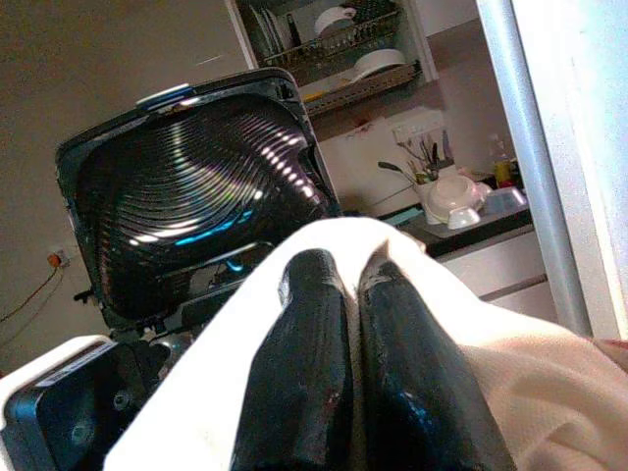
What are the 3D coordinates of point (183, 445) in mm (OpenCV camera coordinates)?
(-29, 48, 88)

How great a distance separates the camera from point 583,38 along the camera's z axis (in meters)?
0.238

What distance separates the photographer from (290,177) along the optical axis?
75.1 centimetres

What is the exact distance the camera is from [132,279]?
0.788m

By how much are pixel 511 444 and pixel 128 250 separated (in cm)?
80.8

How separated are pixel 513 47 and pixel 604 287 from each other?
0.583ft

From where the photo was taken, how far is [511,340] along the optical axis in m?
0.092

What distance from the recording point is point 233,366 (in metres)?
0.096

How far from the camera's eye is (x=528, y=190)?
0.306 metres

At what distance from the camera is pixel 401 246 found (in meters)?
0.105

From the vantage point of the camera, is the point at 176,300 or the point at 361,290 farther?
the point at 176,300

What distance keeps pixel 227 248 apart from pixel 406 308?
723 millimetres

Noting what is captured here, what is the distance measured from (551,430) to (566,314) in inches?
11.52

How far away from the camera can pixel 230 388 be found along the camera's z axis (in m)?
0.092

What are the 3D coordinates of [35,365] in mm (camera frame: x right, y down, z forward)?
(-95, 46, 135)

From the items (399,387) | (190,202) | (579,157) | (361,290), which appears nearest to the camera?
(399,387)

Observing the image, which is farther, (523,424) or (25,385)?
(25,385)

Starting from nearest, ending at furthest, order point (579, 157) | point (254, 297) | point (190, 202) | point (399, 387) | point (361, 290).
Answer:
point (399, 387) < point (361, 290) < point (254, 297) < point (579, 157) < point (190, 202)

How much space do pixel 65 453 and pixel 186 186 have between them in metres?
0.683

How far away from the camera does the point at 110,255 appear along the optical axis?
78.4cm

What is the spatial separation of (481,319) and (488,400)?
0.085 feet

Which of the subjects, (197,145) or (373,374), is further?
(197,145)

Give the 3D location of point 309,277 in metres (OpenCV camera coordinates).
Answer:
(-0.001, 0.010, 0.082)
